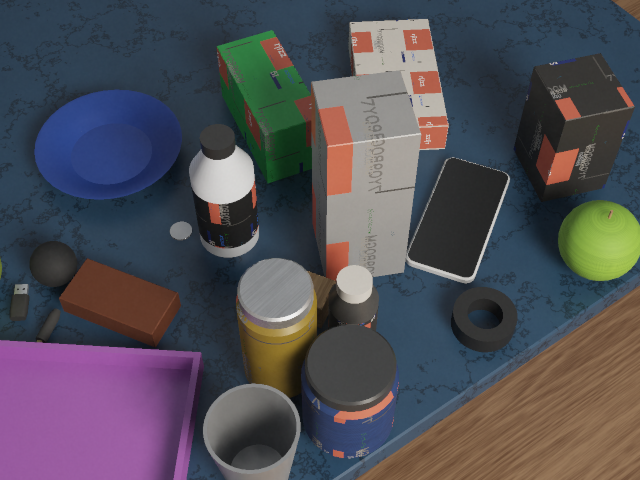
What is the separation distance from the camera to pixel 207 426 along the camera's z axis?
2.363 ft

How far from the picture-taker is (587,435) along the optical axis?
5.310 ft

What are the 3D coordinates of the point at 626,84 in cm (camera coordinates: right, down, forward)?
(33.7, -17.1, 105.2)

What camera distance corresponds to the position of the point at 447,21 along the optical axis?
1112 mm

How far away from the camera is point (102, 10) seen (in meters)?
1.12

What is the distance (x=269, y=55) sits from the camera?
3.195ft

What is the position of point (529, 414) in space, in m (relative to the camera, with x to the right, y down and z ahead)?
(0.360, 0.300, 1.641)

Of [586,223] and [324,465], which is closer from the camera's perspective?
[324,465]

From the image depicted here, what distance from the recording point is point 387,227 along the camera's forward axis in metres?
0.84

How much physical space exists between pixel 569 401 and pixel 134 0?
100.8 cm

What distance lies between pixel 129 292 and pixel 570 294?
0.41m

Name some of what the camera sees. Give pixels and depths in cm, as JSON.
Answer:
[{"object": "cup", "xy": [252, 433], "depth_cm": 78.6}, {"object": "box", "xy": [268, 104], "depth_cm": 93.4}]

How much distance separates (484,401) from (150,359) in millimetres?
948

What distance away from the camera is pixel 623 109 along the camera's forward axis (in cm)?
86.8

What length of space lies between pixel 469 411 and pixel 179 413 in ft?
3.02

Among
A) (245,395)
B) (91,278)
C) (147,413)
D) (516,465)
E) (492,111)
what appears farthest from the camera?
(516,465)

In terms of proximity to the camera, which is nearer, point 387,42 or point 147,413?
point 147,413

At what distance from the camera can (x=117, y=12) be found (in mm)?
1121
